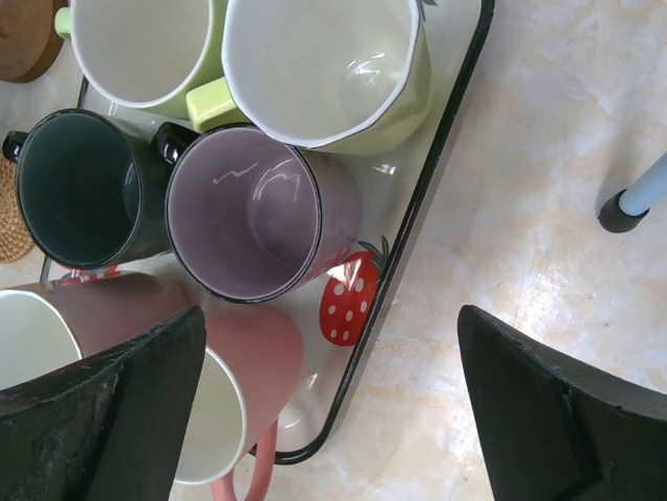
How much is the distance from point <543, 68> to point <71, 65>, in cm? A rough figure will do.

35cm.

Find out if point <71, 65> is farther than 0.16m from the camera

Yes.

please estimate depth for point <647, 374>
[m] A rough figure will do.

0.25m.

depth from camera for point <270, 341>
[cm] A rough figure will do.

27cm.

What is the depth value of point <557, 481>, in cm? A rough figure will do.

8cm.

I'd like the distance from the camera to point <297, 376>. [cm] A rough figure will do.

30cm.

